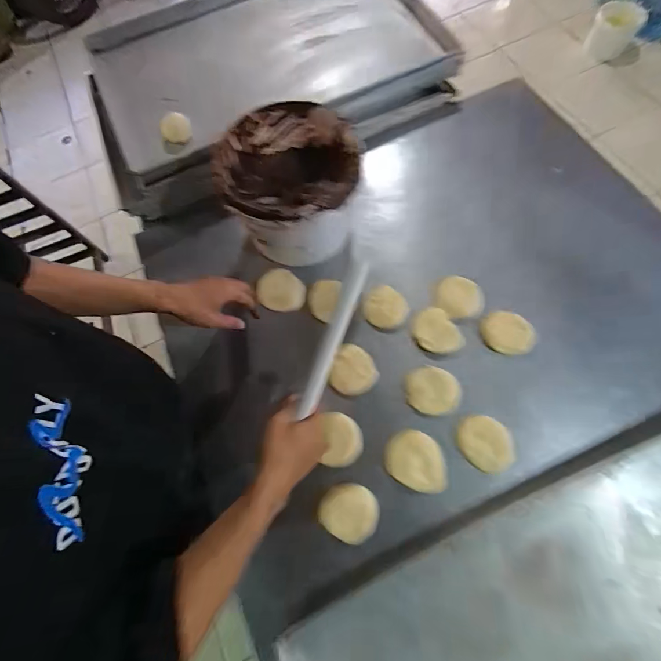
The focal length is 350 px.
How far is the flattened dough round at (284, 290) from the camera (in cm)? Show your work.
Edges: (255, 290), (306, 290)
True size ≈ 9.1 cm
Size in the image = 306 - 255 = 51 px
Depth = focal length · true size / size in the image = 350 · 9.1 / 51 = 62.5 cm
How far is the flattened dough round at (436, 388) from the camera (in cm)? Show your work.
Edges: (405, 391), (462, 391)
True size ≈ 8.6 cm
Size in the image = 462 - 405 = 57 px
Depth = focal length · true size / size in the image = 350 · 8.6 / 57 = 52.8 cm
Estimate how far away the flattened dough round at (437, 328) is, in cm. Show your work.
Edges: (419, 312), (454, 352)
True size ≈ 8.7 cm
Size in the image = √((454 - 419)² + (352 - 312)²) = 53 px
Depth = focal length · true size / size in the image = 350 · 8.7 / 53 = 57.5 cm
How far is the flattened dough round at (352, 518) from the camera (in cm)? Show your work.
Edges: (317, 514), (379, 514)
True size ≈ 8.5 cm
Size in the image = 379 - 317 = 62 px
Depth = focal length · true size / size in the image = 350 · 8.5 / 62 = 48.0 cm
